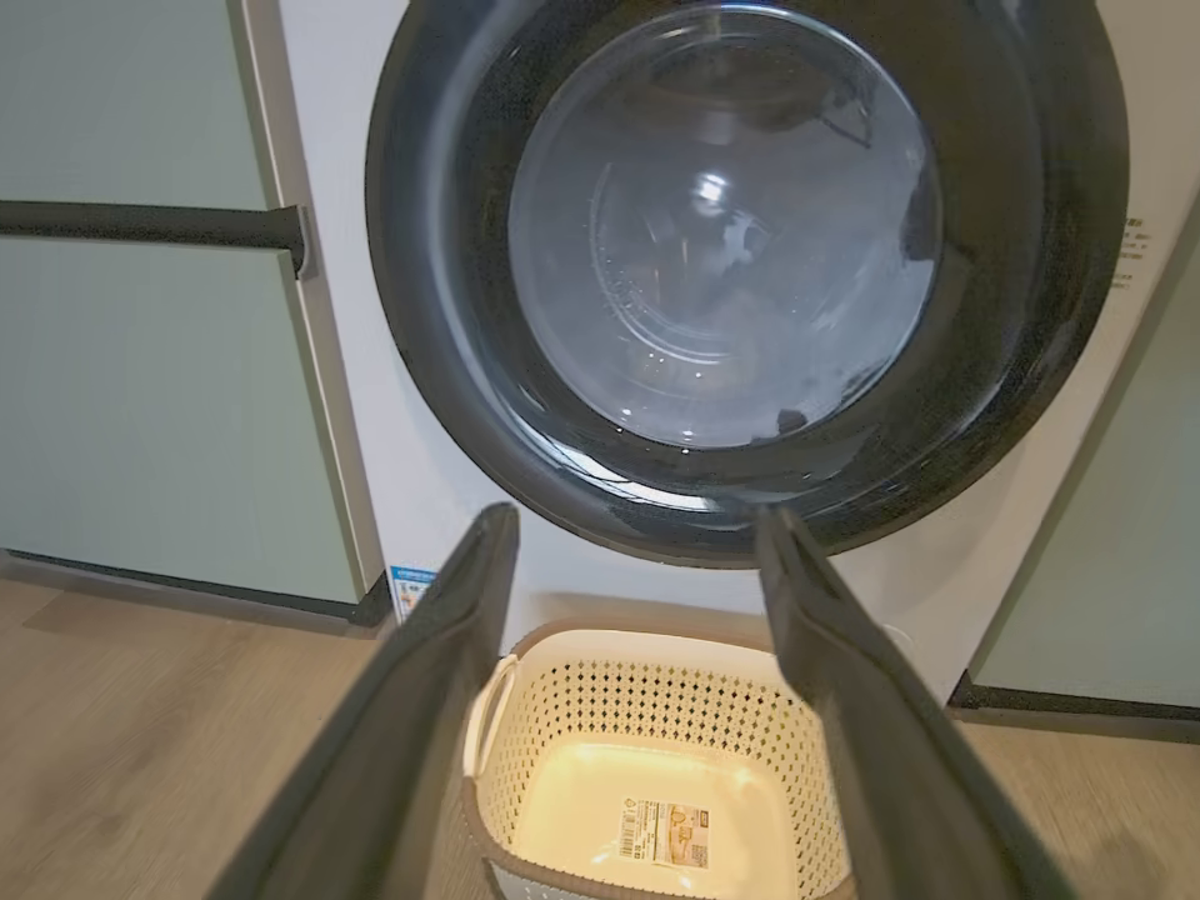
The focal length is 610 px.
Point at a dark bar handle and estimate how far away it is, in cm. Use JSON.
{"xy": [93, 223], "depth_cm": 48.2}
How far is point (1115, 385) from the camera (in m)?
0.439
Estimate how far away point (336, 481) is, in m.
0.588
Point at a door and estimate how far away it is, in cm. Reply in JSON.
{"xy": [635, 516], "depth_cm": 51.4}
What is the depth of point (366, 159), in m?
0.397
